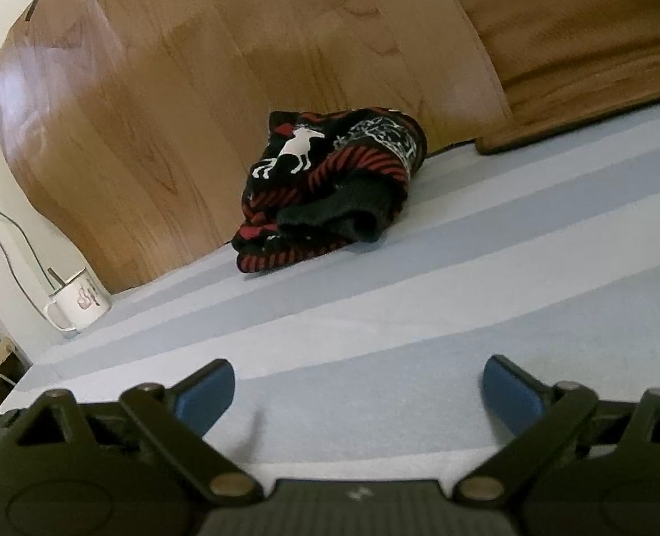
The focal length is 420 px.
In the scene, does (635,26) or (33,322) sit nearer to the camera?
(635,26)

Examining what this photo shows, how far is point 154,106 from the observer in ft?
1.610

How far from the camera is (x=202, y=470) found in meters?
0.064

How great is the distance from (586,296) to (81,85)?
627 millimetres

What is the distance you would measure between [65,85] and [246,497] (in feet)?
2.094

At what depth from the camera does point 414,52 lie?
0.433m

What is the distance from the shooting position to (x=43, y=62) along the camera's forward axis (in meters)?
0.464

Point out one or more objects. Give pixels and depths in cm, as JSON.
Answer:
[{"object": "brown padded mat", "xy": [593, 26], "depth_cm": 38.3}]

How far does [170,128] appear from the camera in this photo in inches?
19.83

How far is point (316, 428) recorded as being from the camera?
0.166 metres

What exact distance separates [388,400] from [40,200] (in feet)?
2.164

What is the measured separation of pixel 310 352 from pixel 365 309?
40mm

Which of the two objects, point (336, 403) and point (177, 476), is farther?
point (336, 403)

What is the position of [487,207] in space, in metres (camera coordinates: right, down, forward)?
(0.108, -0.043, 0.274)

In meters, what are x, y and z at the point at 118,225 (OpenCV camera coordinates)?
(-0.318, -0.064, 0.571)

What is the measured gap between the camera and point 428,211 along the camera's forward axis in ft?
1.069

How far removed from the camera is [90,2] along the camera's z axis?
16.66 inches

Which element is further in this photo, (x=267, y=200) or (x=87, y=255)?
(x=87, y=255)
